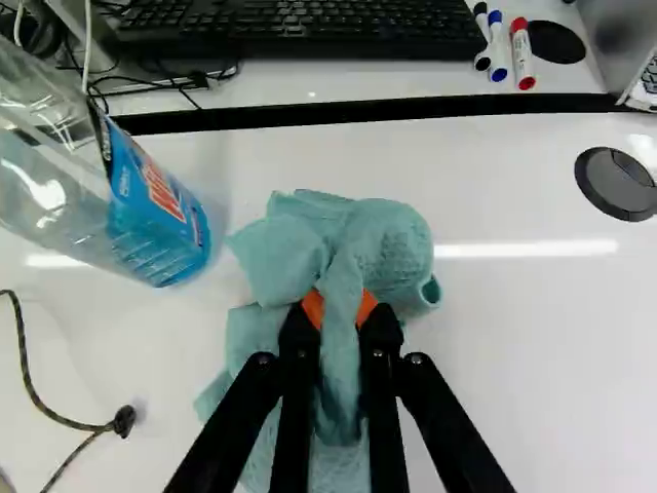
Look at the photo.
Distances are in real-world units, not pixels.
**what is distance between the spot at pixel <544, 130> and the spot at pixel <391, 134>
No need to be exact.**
approx. 17 cm

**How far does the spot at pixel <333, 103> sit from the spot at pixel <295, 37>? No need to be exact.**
approx. 8 cm

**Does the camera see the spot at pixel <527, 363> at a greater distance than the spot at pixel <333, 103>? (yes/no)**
no

